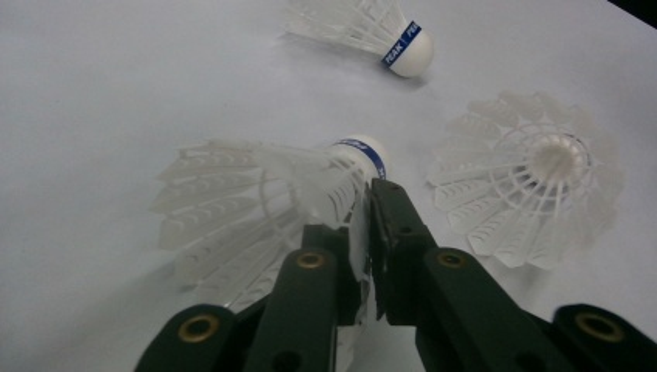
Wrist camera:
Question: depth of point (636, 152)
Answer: 8.1 in

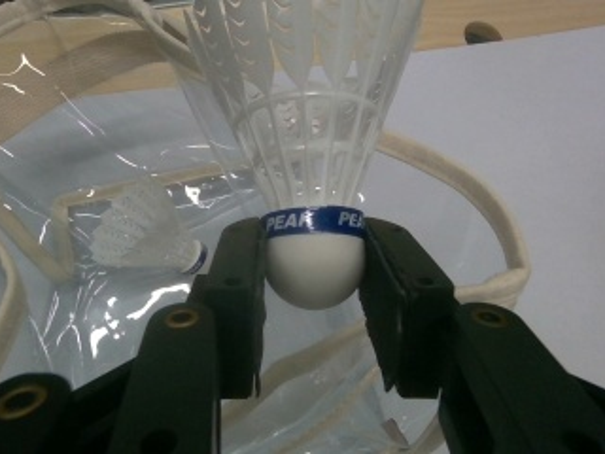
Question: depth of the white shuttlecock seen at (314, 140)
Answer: 3.8 in

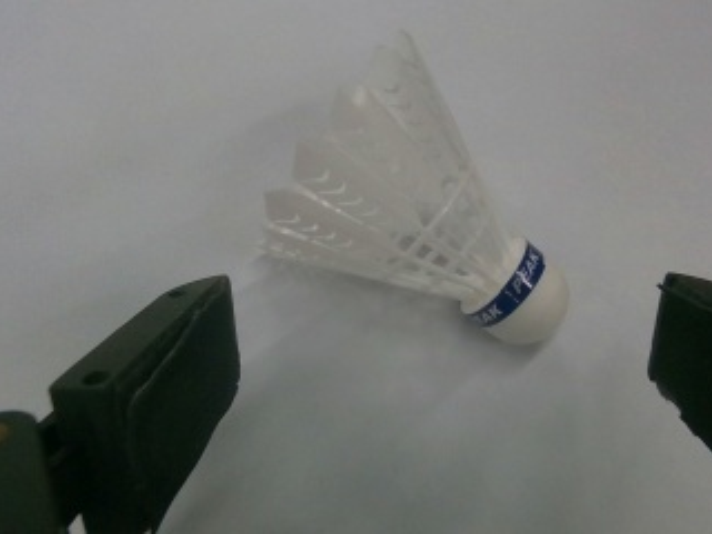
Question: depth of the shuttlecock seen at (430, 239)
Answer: 4.3 in

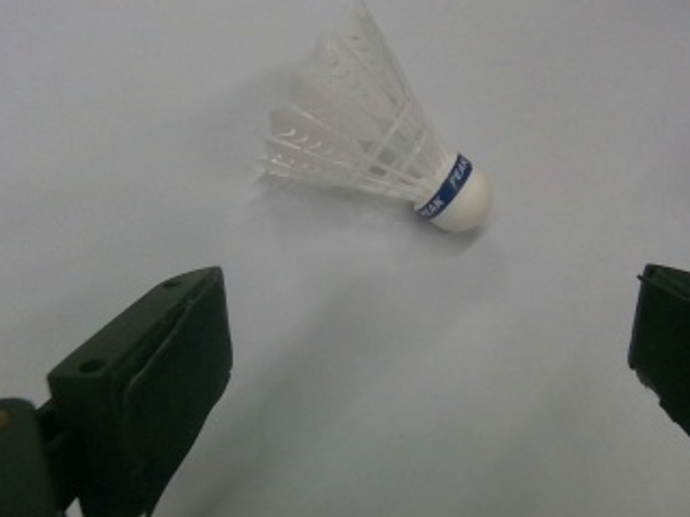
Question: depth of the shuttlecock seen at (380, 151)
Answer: 5.9 in

